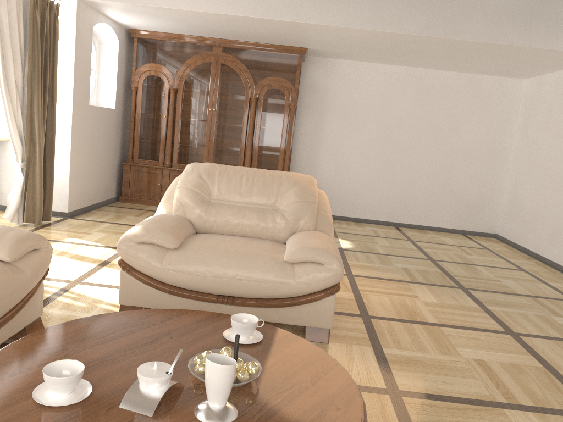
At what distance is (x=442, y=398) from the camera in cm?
233

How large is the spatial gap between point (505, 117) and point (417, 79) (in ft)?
4.55

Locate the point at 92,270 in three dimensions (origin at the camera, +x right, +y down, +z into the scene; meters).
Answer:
(-1.42, 0.45, 3.65)

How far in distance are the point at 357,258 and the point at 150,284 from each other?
8.73 ft

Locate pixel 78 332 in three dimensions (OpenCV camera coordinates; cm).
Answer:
(-71, 43, 172)

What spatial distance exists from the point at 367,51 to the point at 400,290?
11.2ft

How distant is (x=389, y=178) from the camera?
7155mm

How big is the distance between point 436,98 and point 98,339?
20.8 feet

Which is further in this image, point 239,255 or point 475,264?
point 475,264

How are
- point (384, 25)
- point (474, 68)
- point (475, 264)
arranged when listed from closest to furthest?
point (384, 25) < point (475, 264) < point (474, 68)

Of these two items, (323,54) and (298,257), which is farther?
(323,54)

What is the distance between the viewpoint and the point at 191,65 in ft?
21.2

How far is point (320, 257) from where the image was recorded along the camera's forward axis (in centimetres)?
273

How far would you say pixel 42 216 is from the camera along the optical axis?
16.4ft

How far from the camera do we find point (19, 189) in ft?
15.2

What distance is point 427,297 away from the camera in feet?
12.8

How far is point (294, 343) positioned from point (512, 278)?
3795 mm

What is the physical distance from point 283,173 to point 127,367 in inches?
83.7

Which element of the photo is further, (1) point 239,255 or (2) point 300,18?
(2) point 300,18

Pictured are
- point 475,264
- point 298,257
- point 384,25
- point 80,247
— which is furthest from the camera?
point 475,264

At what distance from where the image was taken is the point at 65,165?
17.3 feet

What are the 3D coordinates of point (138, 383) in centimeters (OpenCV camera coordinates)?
(-40, 48, 135)

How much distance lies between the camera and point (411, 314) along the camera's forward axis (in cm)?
346
